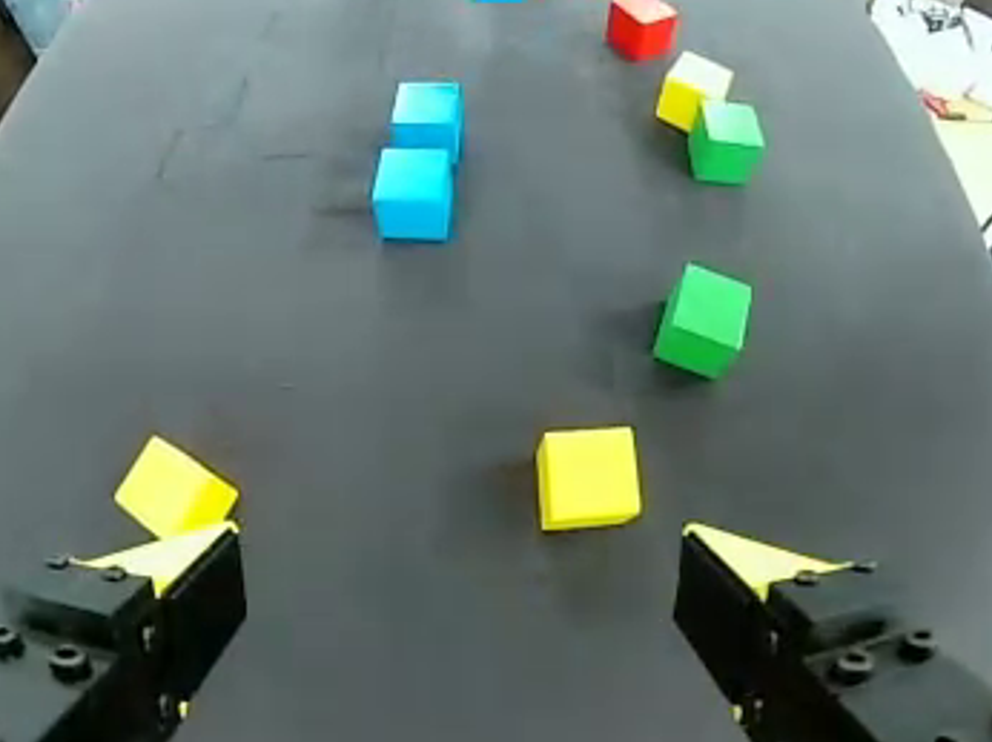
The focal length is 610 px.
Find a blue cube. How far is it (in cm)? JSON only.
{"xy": [414, 184], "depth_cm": 25.2}
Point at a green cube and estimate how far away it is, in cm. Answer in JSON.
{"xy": [706, 313], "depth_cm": 21.9}
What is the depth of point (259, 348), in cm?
25.0
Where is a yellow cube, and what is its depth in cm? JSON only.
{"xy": [586, 465], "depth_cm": 19.4}
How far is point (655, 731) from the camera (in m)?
0.17
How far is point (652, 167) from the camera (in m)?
0.29
